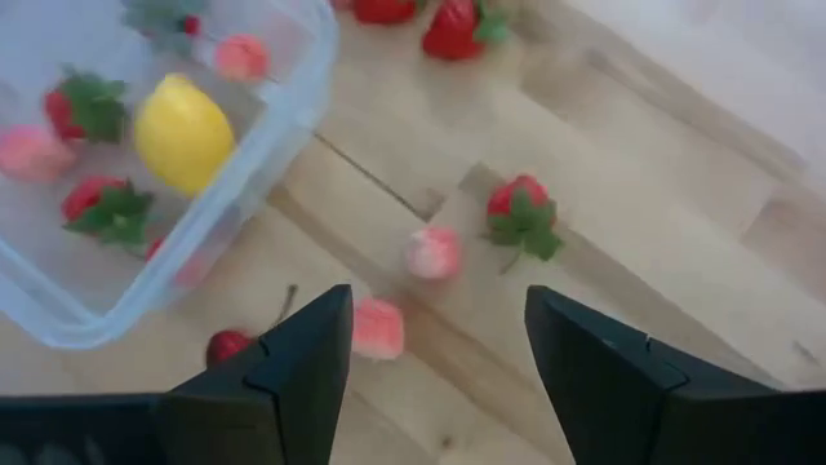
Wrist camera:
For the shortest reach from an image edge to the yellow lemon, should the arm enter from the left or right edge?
left

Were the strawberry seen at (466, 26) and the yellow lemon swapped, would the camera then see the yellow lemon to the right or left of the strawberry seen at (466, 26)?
right

